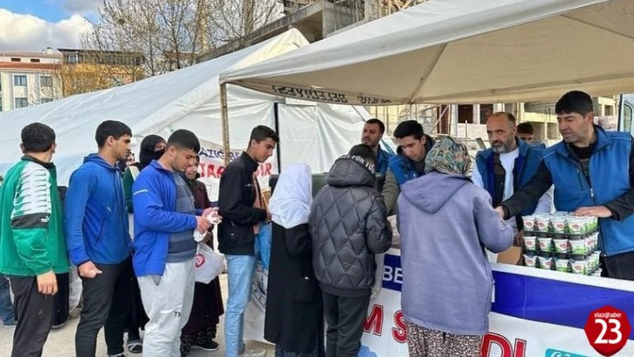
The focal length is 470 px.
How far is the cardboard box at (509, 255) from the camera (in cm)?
252.5
